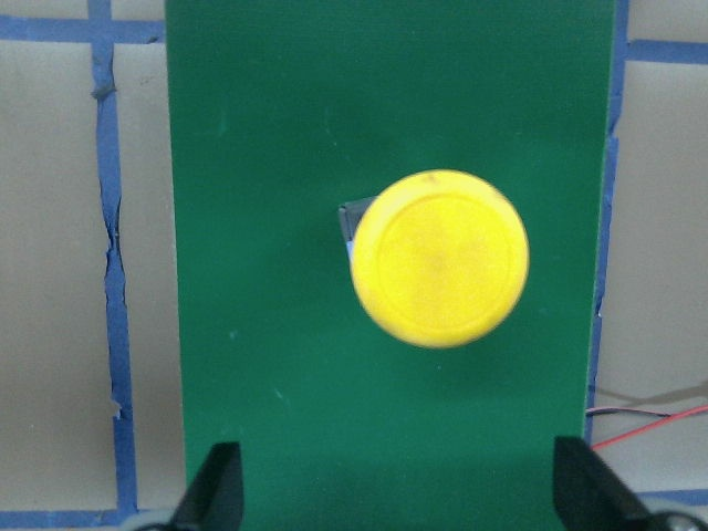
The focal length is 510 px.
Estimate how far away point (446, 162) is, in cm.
17.7
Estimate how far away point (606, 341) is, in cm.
26.5
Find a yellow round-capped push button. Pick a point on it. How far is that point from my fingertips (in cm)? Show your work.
Where the fingertips would meet: at (394, 450), depth ≈ 16.0 cm
Yellow round-capped push button: at (440, 248), depth ≈ 12.3 cm
Forward = object depth − fingertip depth = 12.3 − 16.0 = -3.7 cm
Right of the fingertips ≈ 0.8 cm
Down from the fingertips ≈ -6.2 cm
Straight-line distance = √(forward² + right² + down²) = √((-3.7)² + 0.8² + (-6.2)²) = 7.3 cm
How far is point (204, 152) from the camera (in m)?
0.170
